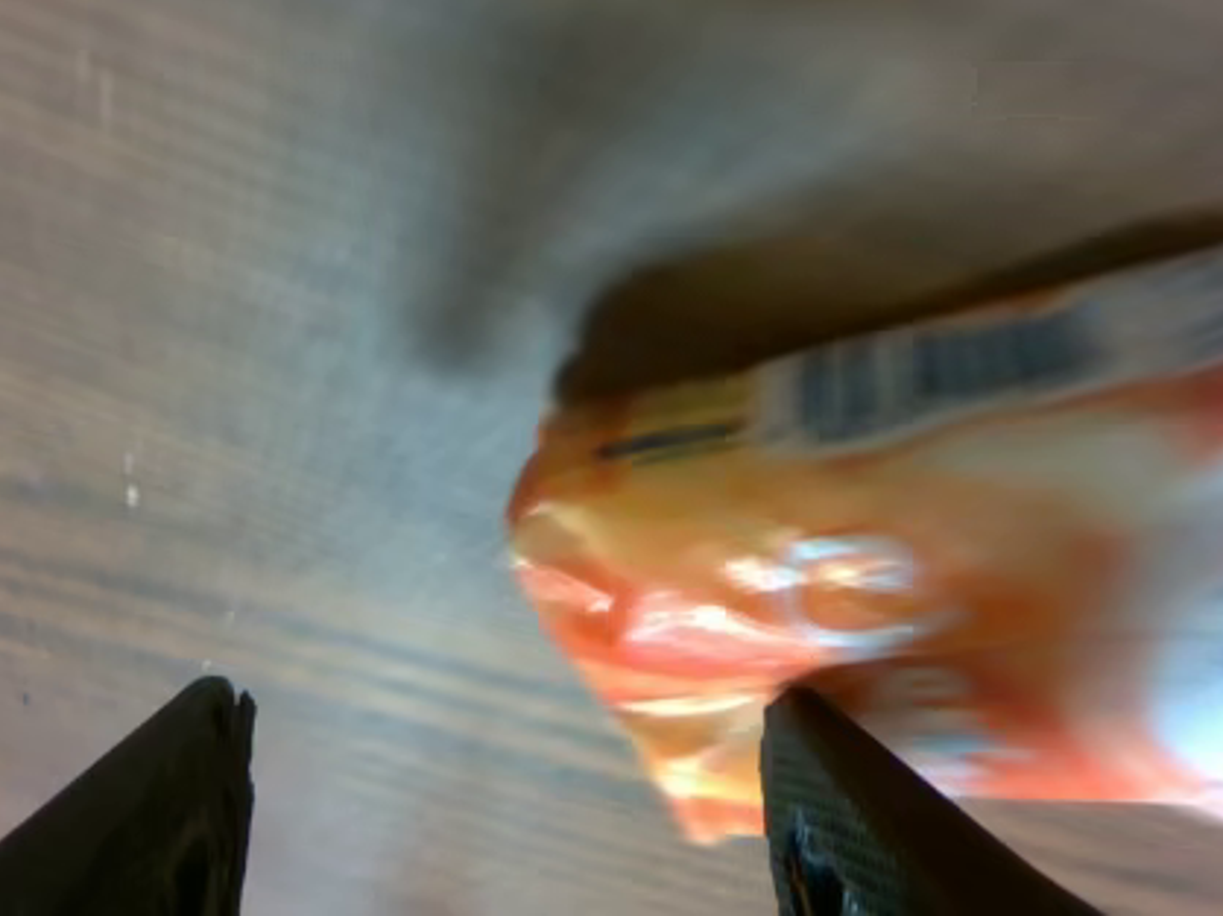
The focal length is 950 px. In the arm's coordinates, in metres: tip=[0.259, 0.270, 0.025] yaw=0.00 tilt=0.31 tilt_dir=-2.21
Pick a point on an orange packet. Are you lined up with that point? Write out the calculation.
Orange packet: pixel (1007, 598)
Spot straight below the gripper: (544, 658)
Gap right in the image: about 0.041 m
Gap up in the image: about 0.019 m
Image right, in the arm's axes = (cos(yaw), sin(yaw)) = (cos(0.00), sin(0.00)) = (1.000, 0.000)
Image up, in the arm's axes = (-sin(yaw), cos(yaw)) = (0.000, 1.000)
Move = gap right * image right + gap up * image up = 0.041 * (1.000, 0.000) + 0.019 * (0.000, 1.000) = (0.041, 0.019) m
Target = tip + move = (0.259, 0.270) + (0.041, 0.019) = (0.300, 0.289) m
Distance to move = sqrt(0.041^2 + 0.019^2) = 0.045 m
Lined up (within 0.02 m)? 0.045 >= 0.02, so no
